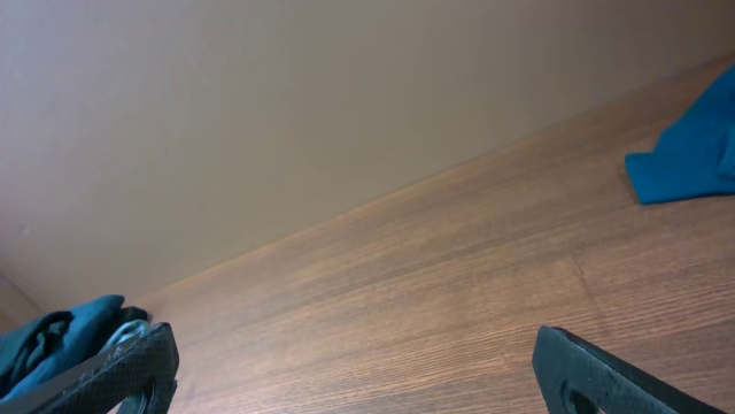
Question: Would the gripper have to move left or right to meet the cloth at (x=685, y=171)?
Answer: Right.

Question: How far ahead of the fingertips, in the direction they point, is the cloth at (x=685, y=171)?
Answer: 253 millimetres.

